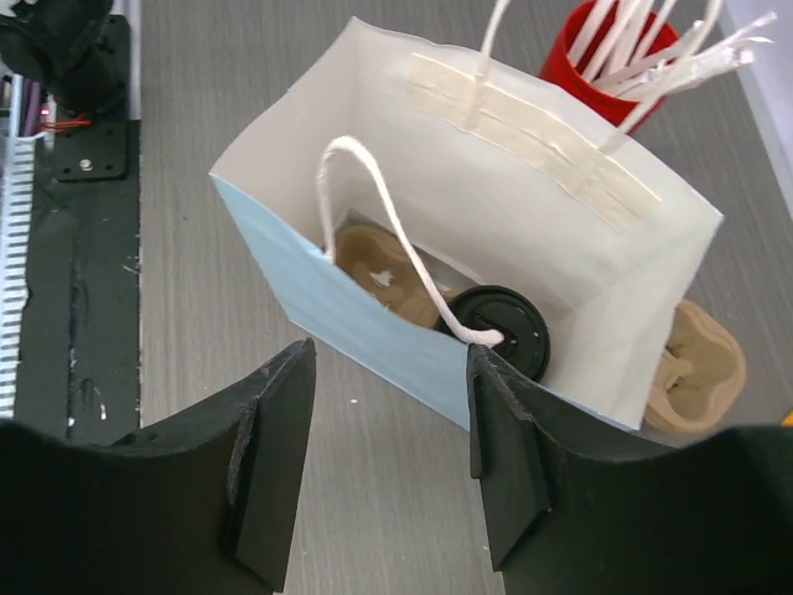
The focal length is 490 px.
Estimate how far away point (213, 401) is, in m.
0.096
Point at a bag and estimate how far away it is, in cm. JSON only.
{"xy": [518, 189], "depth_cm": 30.9}
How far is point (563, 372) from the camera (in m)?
0.328
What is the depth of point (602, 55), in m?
0.420
